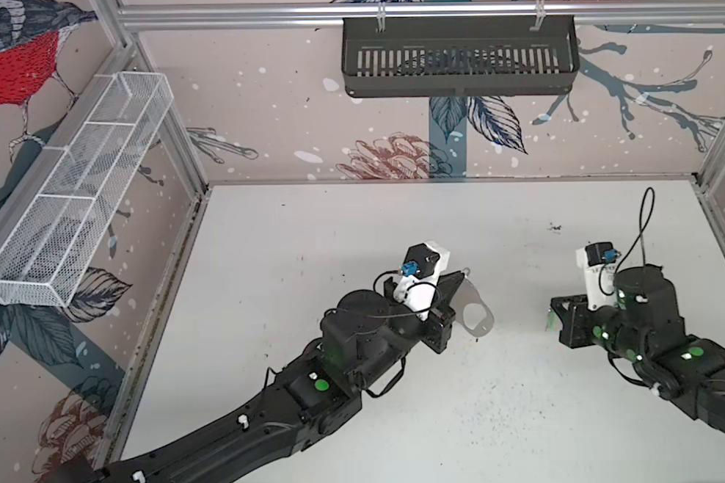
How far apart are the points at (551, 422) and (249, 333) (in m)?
0.57
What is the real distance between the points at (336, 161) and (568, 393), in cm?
72.5
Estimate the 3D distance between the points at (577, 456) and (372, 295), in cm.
49.7
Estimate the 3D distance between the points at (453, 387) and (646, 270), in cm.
41.1
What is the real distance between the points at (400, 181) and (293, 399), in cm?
79.9
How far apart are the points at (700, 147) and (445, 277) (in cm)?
83.5
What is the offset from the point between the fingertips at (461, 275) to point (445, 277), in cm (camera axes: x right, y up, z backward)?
-2.3, 0.0, 2.8
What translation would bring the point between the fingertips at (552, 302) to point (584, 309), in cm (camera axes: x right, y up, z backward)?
1.9, 0.5, 10.4
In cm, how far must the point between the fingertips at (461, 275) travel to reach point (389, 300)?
10.7
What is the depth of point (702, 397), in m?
0.57
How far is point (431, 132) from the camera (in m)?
1.21
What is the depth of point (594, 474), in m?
0.83
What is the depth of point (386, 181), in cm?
129.7
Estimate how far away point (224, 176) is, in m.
1.29
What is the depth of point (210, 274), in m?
1.10
